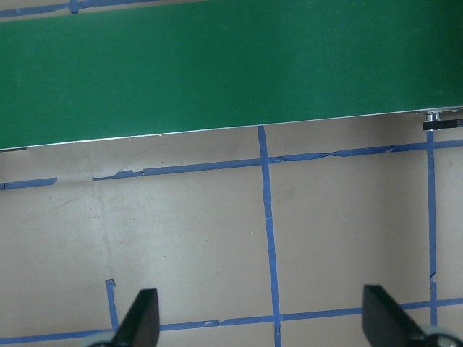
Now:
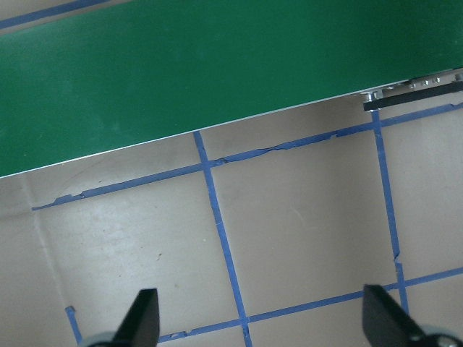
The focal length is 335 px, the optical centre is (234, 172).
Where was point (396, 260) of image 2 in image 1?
[432, 279]
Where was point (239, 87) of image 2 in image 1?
[318, 89]
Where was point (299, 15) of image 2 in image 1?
[383, 32]
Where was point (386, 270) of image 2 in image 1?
[421, 288]
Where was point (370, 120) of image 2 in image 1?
[425, 140]
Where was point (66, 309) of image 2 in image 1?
[106, 282]
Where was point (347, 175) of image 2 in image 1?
[397, 189]
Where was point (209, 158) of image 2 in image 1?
[269, 155]
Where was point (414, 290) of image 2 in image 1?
[444, 310]
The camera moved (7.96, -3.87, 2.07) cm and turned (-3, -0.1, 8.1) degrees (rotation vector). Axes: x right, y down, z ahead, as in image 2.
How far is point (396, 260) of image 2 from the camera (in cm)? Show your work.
Match in image 1: (432, 279)
Lens distortion: small
Corrected for the turn = (432, 279) rotated by (3, 0.1, -8.1) degrees = (442, 232)
Parallax in x = 442 - 396 = 46 px
Pixels from centre = 442 - 234 = 208 px
Depth = (focal length * move right - pixels from centre * move ahead) / parallax = (335 * 7.96 - 208 * 2.07) / 46 = (2666.6 - 430.56) / 46 = 2236.04 / 46 = 48.6 cm
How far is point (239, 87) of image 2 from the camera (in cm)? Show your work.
Match in image 1: (318, 89)
Lens distortion: small
Corrected for the turn = (318, 89) rotated by (3, 0.1, -8.1) degrees = (306, 59)
Parallax in x = 306 - 239 = 67 px
Pixels from centre = 306 - 234 = 72 px
Depth = (focal length * move right - pixels from centre * move ahead) / parallax = (335 * 7.96 - 72 * 2.07) / 67 = (2666.6 - 149.04) / 67 = 2517.56 / 67 = 37.6 cm
